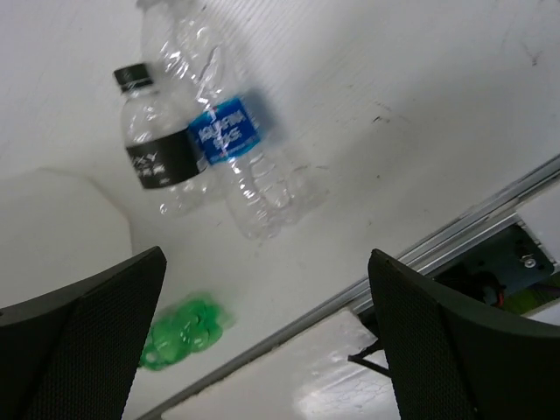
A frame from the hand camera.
What's the depth of the spot at (193, 311) in this frame? Report lengths in mm. Don't use digits. Four hundred eight millimetres
Work out how far the spot at (159, 73) is from the camera's viewpoint. Report lengths in mm. Don't use digits. Three hundred ten millimetres
Tell me how far into the scene the spot at (411, 301) sits, measured from the camera. Report lengths in mm. Don't use digits. Ninety-nine millimetres
Report the depth value at the spot at (93, 400). Report lengths in mm. Don't use digits. Ninety-four millimetres
The spot at (159, 73) is how far from the spot at (179, 372)? Report lengths in mm. Don't use digits. Four hundred thirty-two millimetres
